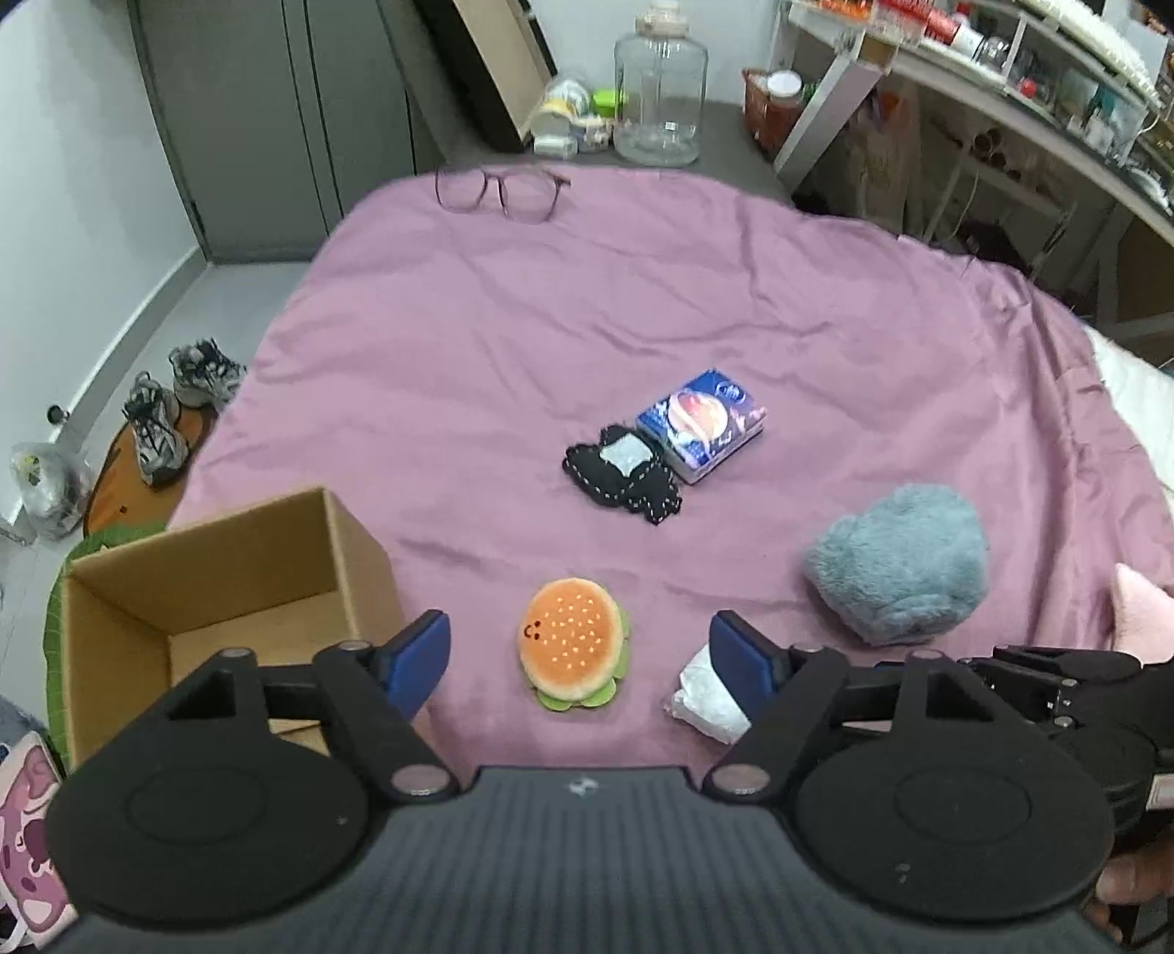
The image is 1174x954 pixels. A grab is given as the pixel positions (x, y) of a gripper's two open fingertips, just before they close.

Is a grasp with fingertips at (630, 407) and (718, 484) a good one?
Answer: Yes

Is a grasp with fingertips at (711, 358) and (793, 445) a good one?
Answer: No

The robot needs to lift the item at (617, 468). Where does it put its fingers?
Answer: [[634, 405], [715, 485]]

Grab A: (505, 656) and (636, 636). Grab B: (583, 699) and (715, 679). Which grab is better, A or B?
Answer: A

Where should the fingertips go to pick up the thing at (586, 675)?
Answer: [[500, 652], [643, 644]]

